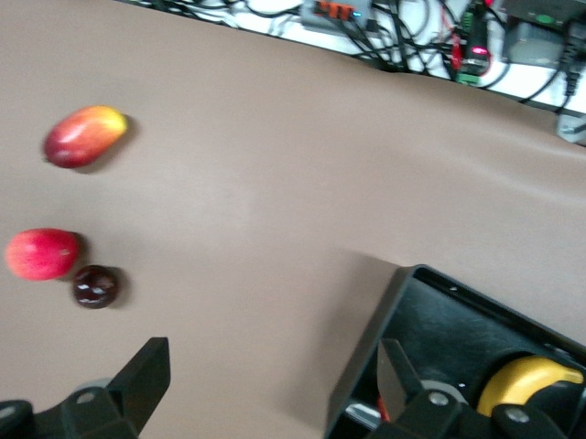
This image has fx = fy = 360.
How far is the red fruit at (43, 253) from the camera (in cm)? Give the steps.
True size ≈ 6.9 cm
Endpoints: (43, 229), (43, 280)
Size in the image = 280 − 229 = 51 px
Distance = focal length × true size ÷ size in the image = 360 × 6.9 ÷ 51 = 48.7 cm
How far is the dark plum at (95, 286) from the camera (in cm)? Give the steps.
True size ≈ 5.8 cm
Endpoints: (95, 265), (95, 308)
Size in the image = 308 − 265 = 43 px
Distance = focal length × true size ÷ size in the image = 360 × 5.8 ÷ 43 = 48.6 cm
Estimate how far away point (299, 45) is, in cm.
52.1
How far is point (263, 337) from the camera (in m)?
0.506
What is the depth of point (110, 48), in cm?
53.8
